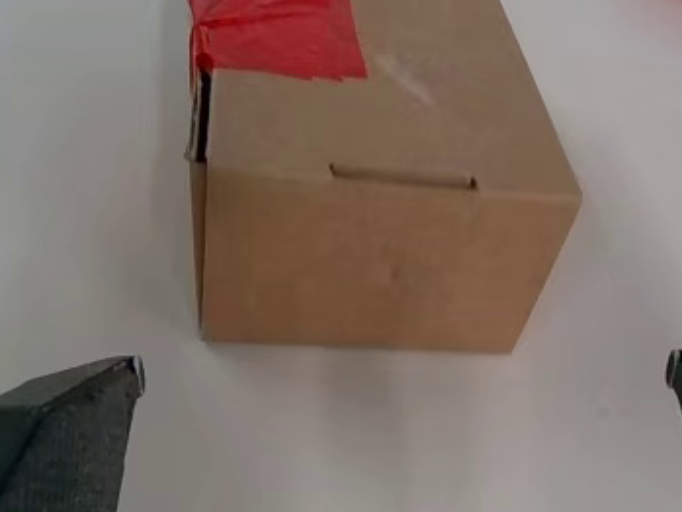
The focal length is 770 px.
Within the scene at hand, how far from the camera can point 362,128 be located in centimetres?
18.0

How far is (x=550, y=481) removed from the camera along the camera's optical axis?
0.177m

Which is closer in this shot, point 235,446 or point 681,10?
point 235,446

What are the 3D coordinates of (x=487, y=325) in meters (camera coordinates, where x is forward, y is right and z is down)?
(0.201, 0.038, 0.018)

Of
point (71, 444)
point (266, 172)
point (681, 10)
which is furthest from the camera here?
point (681, 10)

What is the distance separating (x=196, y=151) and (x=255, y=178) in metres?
0.016

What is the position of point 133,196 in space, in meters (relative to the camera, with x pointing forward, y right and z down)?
(0.231, -0.060, -0.017)

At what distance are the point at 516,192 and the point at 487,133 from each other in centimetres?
2.0

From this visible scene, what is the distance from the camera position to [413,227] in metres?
0.178

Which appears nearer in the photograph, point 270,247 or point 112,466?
point 112,466

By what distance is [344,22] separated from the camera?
21.6 centimetres

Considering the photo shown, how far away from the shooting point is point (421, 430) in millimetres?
183

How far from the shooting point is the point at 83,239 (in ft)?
0.704

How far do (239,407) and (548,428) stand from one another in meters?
0.076

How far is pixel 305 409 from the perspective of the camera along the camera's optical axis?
18.3cm

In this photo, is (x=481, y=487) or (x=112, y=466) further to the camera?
(x=481, y=487)

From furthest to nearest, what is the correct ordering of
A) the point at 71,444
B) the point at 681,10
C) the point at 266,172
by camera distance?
the point at 681,10
the point at 266,172
the point at 71,444

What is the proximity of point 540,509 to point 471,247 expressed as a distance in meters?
0.063

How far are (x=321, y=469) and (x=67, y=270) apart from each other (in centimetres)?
8.7

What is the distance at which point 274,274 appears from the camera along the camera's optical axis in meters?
0.184

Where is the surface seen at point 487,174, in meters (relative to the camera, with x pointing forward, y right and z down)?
(0.175, 0.033, -0.018)

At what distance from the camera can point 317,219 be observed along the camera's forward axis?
0.175 meters

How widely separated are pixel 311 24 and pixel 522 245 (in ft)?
0.271
